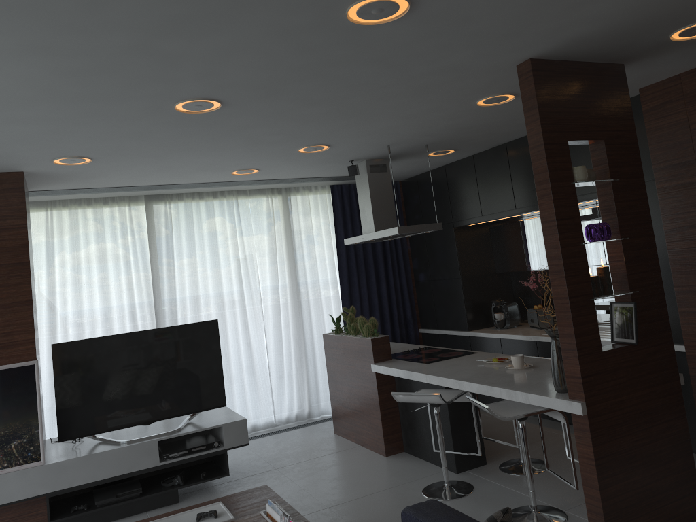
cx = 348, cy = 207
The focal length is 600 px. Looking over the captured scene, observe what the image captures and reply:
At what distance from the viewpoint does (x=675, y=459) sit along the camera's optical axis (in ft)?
10.6

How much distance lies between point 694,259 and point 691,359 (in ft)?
2.20

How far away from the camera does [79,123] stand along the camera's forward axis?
3.35 metres

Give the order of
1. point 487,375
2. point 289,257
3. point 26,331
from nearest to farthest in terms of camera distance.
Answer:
point 487,375, point 26,331, point 289,257

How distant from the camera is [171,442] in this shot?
15.6 feet

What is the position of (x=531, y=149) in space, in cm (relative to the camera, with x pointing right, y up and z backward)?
(99, 31, -322)

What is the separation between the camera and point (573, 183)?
3.17 m

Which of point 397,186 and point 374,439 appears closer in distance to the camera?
point 374,439

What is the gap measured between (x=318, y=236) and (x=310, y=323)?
0.99 m

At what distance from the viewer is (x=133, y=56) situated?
8.25 ft

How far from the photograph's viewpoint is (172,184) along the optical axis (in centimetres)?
562

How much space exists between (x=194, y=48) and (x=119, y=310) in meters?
4.09

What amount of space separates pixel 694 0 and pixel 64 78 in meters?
2.82

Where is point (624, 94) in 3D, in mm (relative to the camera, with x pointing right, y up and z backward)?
(1604, 656, -3477)

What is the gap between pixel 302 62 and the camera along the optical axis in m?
2.84

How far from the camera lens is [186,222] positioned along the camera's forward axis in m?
6.25

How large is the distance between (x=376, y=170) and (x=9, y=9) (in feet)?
13.7

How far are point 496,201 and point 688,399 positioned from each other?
2335 mm

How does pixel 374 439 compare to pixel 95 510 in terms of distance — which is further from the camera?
pixel 374 439

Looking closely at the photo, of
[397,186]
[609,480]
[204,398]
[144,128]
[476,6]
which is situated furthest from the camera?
[397,186]

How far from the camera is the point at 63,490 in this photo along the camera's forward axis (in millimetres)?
4111

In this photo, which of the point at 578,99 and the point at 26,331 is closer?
the point at 578,99

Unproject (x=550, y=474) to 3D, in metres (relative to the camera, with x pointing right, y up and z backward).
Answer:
(1.39, -1.84, -4.13)
